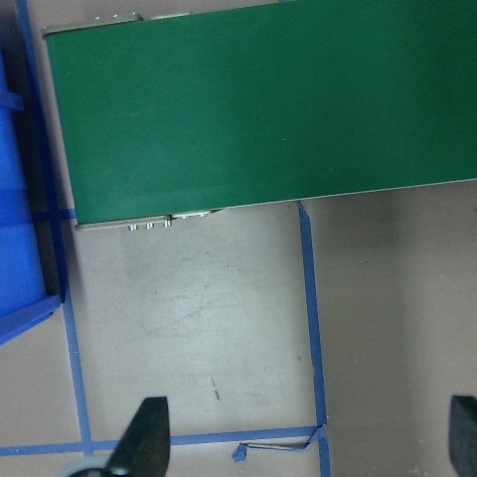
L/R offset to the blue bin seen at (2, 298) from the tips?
24.2 cm to the left
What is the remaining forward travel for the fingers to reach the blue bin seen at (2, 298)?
Roughly 21.8 cm
